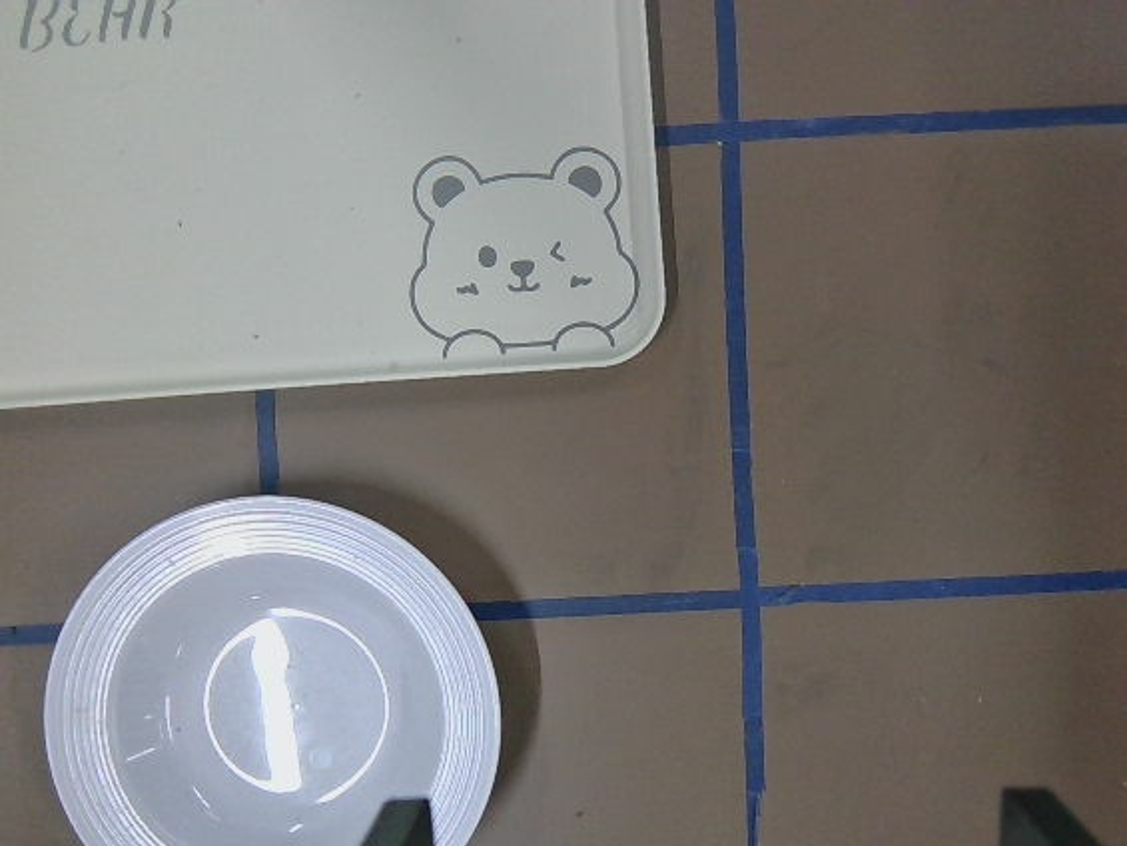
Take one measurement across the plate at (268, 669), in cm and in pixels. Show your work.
Real size ≈ 22.2 cm
Edge pixels: (53, 780), (479, 636)
Apparent size = √((479 − 53)² + (780 − 636)²) = 450 px
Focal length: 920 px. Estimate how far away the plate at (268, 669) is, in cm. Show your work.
Distance from the camera = focal length × real size ÷ apparent size = 920 × 22.2 ÷ 450 = 45.4 cm
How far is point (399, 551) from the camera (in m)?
0.452
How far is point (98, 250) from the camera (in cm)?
46.8
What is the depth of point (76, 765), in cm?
45.5
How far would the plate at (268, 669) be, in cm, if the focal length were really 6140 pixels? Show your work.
Distance from the camera = focal length × real size ÷ apparent size = 6140 × 22.2 ÷ 450 = 302.9 cm
